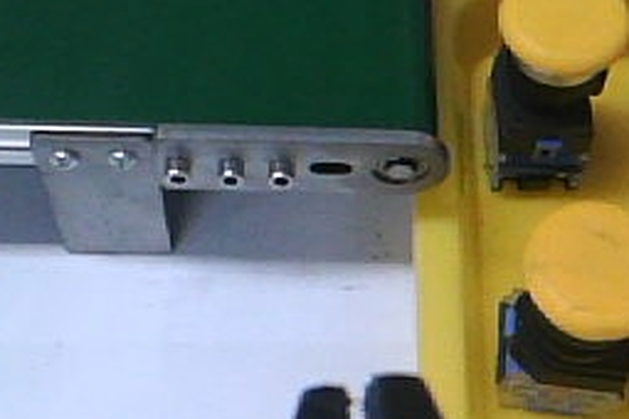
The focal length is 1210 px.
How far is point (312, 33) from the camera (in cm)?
34.6
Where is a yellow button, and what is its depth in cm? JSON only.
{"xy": [598, 267], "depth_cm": 30.4}
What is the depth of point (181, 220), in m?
0.39
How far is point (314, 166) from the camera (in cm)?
33.5
